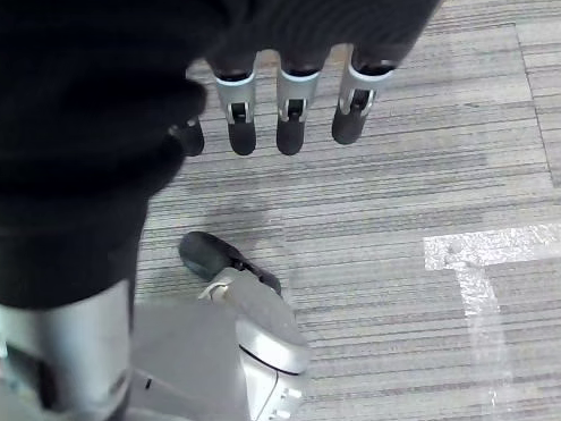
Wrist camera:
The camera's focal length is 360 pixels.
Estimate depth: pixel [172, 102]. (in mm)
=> Close to 87 millimeters.
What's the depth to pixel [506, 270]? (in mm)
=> I'd say 610 millimeters.
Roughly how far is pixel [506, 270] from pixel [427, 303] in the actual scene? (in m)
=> Somewhere around 0.134 meters.
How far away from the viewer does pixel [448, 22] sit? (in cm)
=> It's roughly 67.2 centimeters from the lens.
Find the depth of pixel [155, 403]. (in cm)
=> Looks like 17.7 centimeters.
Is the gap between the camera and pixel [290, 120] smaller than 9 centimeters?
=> no
